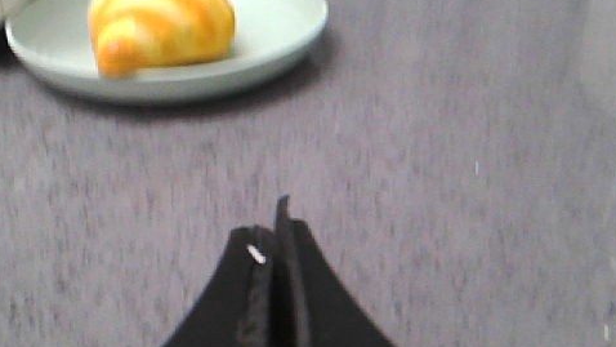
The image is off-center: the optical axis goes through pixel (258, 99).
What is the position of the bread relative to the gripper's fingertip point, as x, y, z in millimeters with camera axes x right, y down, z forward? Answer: (-53, -77, 208)
